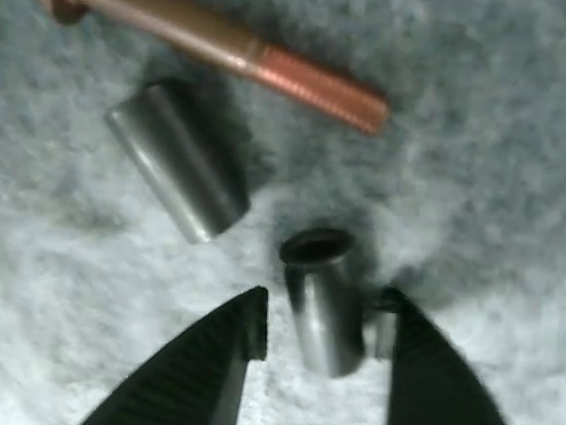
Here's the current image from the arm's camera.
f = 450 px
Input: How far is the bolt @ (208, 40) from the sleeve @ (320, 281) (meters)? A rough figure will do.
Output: roughly 0.05 m
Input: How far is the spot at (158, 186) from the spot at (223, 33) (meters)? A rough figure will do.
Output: roughly 0.03 m
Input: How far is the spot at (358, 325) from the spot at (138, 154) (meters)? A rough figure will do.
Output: roughly 0.06 m
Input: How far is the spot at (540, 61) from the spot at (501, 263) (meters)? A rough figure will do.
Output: roughly 0.04 m
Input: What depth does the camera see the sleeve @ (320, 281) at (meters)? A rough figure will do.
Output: Roughly 0.09 m.
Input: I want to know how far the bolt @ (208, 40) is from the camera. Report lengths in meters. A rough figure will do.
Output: It's about 0.08 m away.
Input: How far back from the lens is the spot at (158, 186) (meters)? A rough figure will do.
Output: 0.09 m or so.
